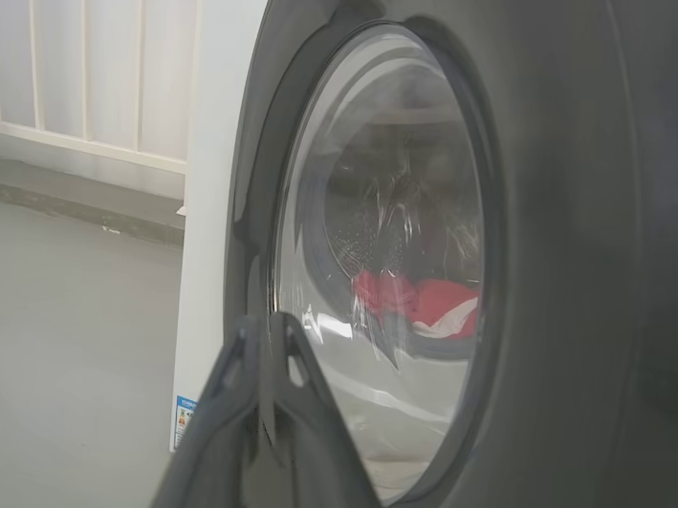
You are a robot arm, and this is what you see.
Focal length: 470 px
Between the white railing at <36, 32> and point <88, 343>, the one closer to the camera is point <88, 343>.
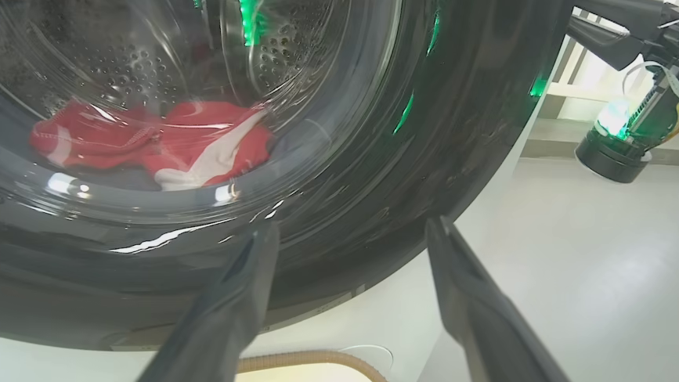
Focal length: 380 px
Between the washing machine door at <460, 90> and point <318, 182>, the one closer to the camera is the washing machine door at <460, 90>.
